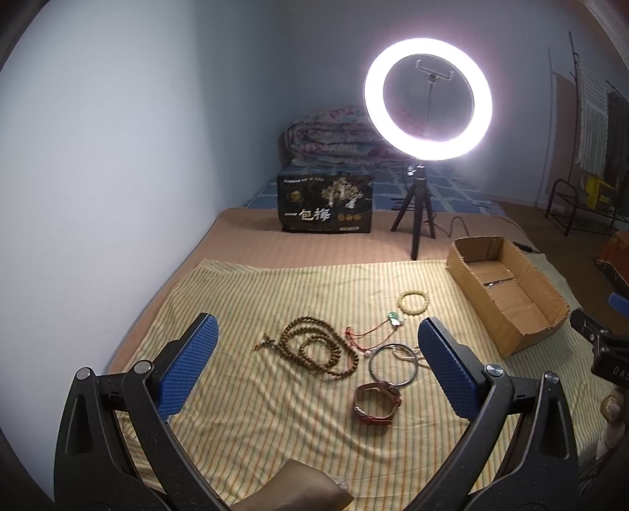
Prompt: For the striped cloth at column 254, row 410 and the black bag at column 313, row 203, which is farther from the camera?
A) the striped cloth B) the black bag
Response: B

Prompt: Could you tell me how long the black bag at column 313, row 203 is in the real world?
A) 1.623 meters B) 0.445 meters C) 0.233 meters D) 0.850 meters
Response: C

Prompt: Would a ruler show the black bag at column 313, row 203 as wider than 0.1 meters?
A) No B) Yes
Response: B

